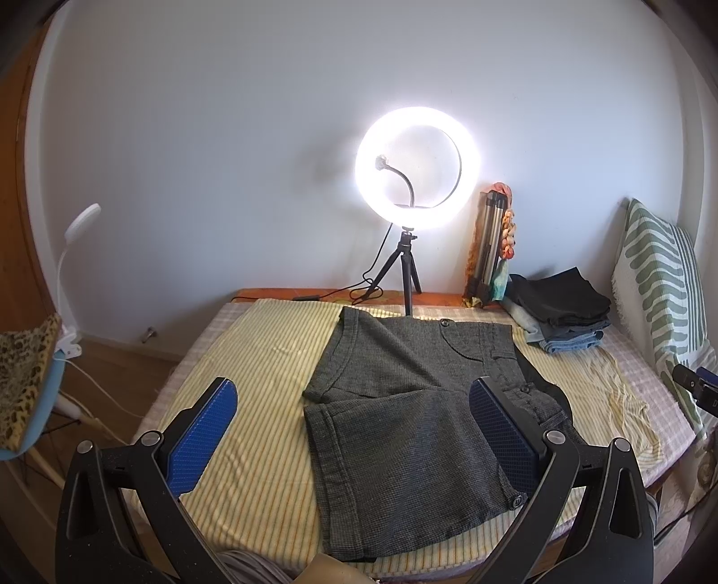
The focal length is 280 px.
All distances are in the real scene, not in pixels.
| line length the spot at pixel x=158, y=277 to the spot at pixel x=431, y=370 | 816 mm |
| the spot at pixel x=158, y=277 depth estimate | 704 mm |
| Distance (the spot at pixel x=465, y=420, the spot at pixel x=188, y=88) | 898 mm |
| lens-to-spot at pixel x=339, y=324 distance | 558 mm |
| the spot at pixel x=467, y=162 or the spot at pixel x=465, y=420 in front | the spot at pixel x=465, y=420 |
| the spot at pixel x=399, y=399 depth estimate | 367 mm |
